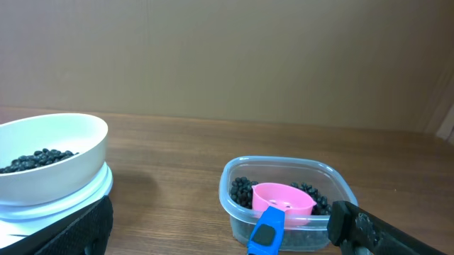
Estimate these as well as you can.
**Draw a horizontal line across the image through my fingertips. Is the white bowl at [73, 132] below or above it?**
above

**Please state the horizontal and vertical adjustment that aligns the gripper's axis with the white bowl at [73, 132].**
left 25.3 cm, then down 9.4 cm

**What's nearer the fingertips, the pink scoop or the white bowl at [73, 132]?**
the pink scoop

